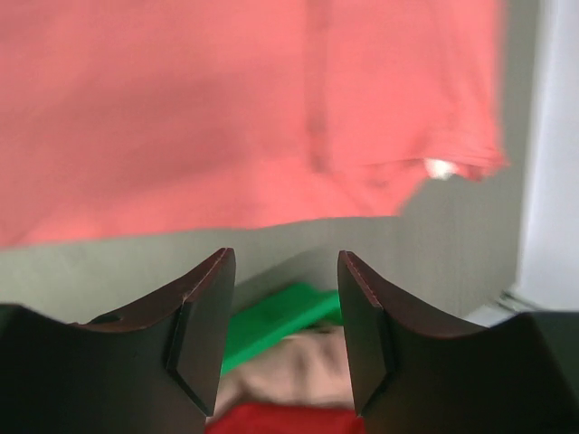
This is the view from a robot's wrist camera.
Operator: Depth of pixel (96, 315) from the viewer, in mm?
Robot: It's 263 millimeters away.
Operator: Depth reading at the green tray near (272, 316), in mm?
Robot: I'd say 294 millimeters.
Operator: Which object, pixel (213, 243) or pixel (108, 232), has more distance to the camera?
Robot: That's pixel (213, 243).
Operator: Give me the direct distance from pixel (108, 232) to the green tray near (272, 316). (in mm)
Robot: It comes to 142 millimeters.
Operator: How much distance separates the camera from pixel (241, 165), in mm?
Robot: Approximately 288 millimeters.
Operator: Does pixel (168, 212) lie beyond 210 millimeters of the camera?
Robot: yes
